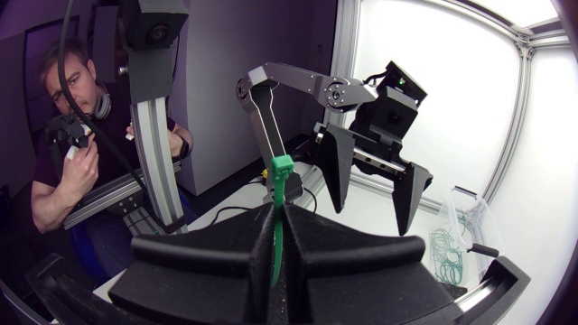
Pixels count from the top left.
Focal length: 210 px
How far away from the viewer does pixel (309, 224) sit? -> About 6.6 cm.
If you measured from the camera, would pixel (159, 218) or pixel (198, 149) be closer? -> Pixel (159, 218).
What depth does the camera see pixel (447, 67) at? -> About 48.3 cm.
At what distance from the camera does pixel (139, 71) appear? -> About 13.0 cm.
